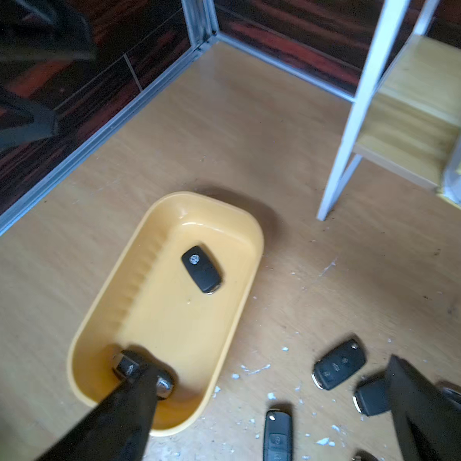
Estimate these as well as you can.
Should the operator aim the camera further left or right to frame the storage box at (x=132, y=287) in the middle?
left
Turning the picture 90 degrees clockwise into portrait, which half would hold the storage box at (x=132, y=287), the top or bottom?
top
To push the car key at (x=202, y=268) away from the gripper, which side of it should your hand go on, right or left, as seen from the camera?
right
